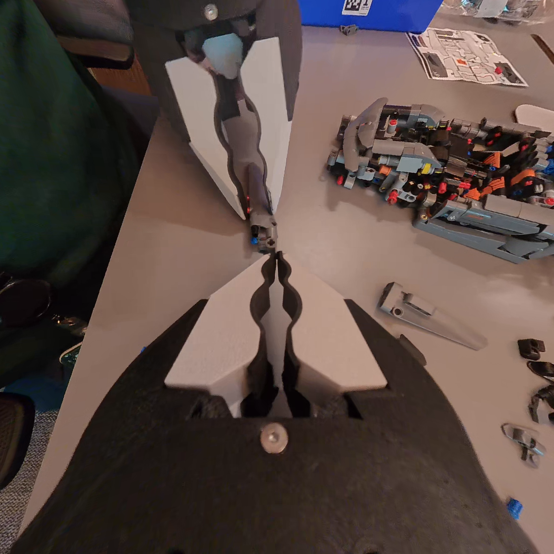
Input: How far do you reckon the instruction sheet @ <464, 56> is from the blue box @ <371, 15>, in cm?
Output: 15.9 cm
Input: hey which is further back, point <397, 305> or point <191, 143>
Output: Point <397, 305>
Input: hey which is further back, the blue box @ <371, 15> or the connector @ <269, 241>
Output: The blue box
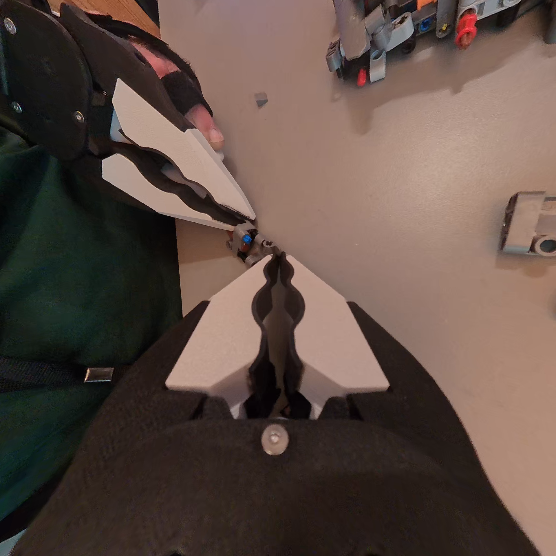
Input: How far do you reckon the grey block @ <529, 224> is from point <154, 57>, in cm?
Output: 22.3 cm
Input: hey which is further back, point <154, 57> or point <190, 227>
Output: Point <190, 227>
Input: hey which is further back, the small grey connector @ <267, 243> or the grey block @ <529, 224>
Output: The small grey connector
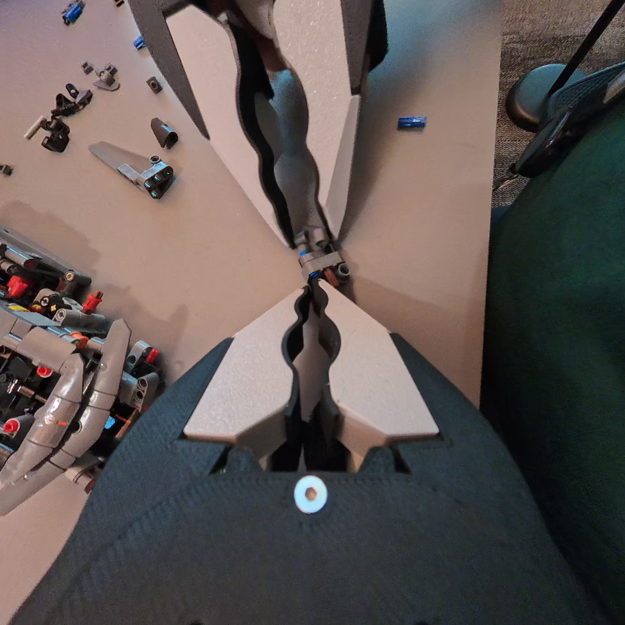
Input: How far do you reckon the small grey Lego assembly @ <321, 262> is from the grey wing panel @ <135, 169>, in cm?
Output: 16.4 cm
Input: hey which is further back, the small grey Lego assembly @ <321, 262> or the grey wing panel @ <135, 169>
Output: The grey wing panel
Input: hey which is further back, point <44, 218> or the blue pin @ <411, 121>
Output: Point <44, 218>
